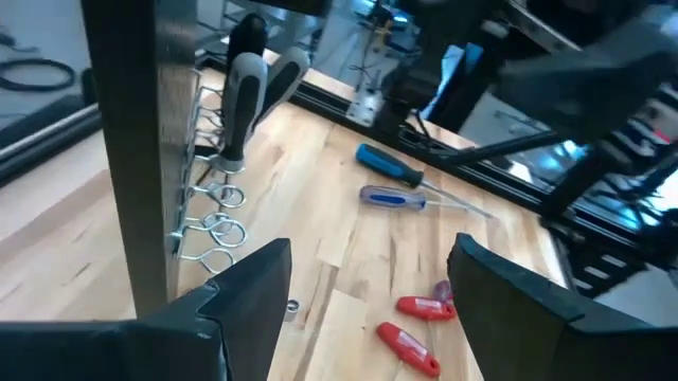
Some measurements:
What depth does the camera see point column 35, row 102 at? I need it in centimetres. Digits only. 151.9
Is point column 307, row 73 further away from the camera than point column 51, row 311? Write 1 for yes and 0 for no. 1
Depth estimate for point column 516, row 129, please. I need it in centimetres. Digits only. 307.6
In this picture, how far from the camera is point column 308, row 218? I need it in centimetres. Digits only. 46.6
camera distance: point column 109, row 338 less than point column 395, row 332? Write 1 for yes and 0 for no. 1
How far are point column 516, row 129 and point column 109, row 338 from each other? I need it in centimetres. Digits only. 348.8
what's the real distance point column 51, row 311 to point column 395, row 332
I need it in centimetres. Digits only. 32.0
